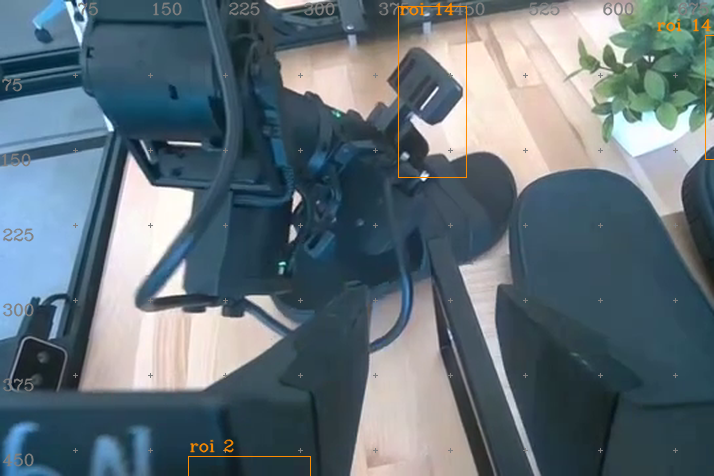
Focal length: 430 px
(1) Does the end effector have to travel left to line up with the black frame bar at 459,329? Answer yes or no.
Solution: no
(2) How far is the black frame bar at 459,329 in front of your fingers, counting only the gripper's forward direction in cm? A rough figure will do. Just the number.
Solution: 7
